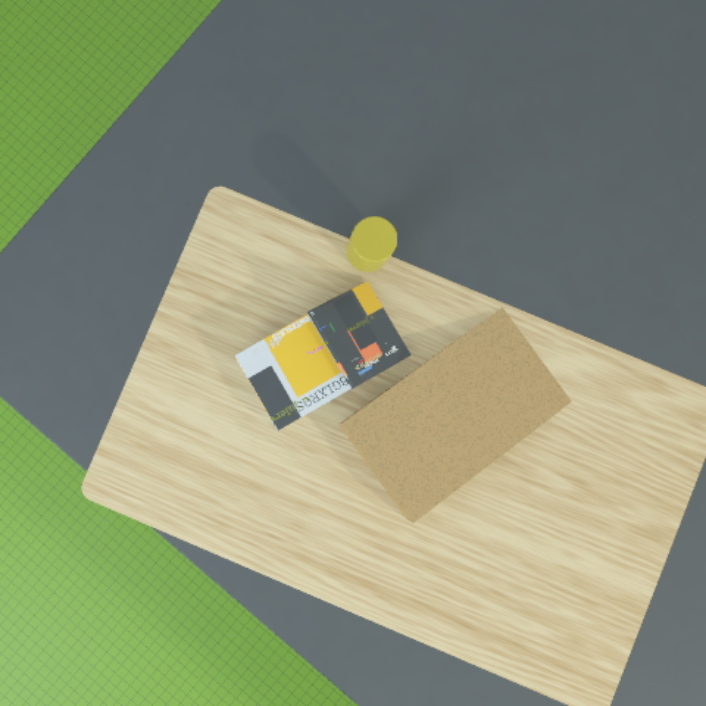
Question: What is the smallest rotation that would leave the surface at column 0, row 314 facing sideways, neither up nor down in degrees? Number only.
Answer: 90

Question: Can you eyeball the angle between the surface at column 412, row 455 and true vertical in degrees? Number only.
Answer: 78

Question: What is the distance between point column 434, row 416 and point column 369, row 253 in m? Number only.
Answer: 0.18

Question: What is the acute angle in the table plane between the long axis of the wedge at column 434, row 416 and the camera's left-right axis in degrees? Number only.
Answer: 36

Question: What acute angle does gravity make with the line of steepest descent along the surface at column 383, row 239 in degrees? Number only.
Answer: 90

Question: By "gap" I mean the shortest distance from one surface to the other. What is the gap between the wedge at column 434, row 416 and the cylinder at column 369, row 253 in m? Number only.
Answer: 0.11

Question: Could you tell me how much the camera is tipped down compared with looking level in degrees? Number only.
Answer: 83

